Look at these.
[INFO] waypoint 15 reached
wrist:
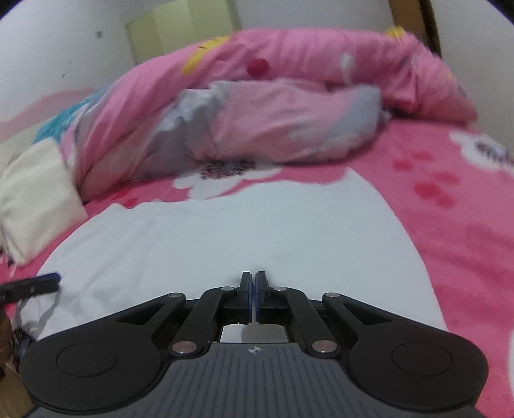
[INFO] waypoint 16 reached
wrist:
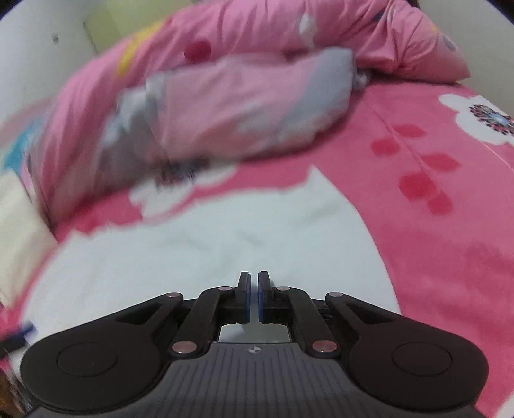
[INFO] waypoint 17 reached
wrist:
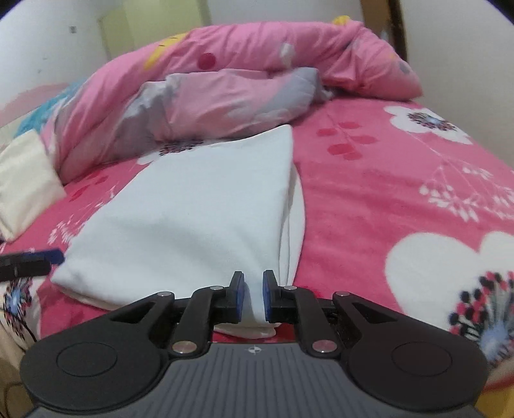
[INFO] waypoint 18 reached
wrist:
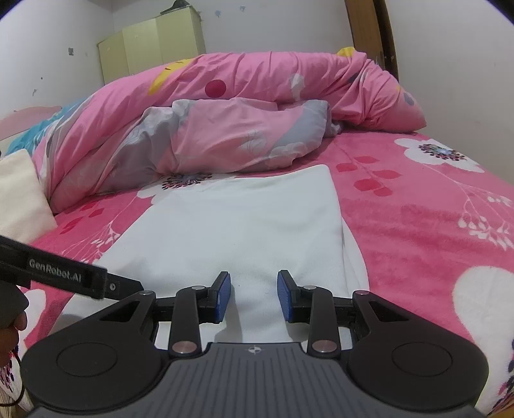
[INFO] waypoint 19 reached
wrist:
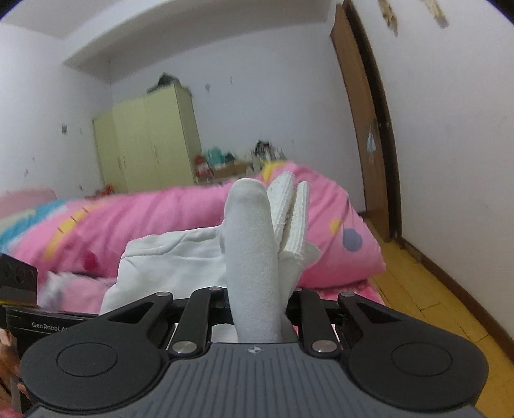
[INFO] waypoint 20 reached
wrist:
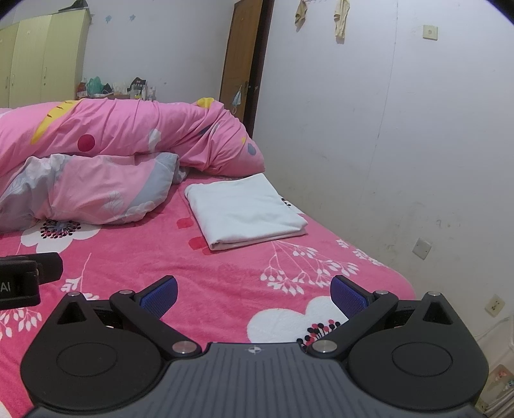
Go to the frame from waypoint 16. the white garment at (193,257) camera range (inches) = 8.0
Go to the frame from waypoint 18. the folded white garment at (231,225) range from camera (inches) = 7.5
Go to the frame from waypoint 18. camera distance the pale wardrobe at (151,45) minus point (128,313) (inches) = 61.6
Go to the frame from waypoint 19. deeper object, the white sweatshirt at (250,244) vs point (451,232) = point (451,232)
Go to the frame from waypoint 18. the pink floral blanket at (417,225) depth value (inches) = 8.4
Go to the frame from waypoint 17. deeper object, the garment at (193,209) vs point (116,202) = point (116,202)
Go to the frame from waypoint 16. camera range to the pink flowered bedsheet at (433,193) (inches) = 7.5
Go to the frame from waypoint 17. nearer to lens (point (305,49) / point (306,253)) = point (306,253)
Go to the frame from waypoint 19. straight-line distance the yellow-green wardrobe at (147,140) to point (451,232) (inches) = 94.9
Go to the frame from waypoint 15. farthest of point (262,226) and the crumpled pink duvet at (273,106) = crumpled pink duvet at (273,106)
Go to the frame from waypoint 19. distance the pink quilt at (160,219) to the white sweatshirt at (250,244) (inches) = 16.8
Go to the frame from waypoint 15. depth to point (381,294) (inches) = 5.5
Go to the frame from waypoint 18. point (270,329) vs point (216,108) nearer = point (270,329)
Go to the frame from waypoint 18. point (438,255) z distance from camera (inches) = 6.6
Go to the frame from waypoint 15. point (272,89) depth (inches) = 15.2
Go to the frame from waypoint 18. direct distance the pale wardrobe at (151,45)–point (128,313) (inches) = 96.6
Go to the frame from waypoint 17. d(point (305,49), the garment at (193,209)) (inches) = 22.7
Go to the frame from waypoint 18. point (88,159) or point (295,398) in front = point (295,398)
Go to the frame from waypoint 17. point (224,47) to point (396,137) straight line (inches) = 17.1
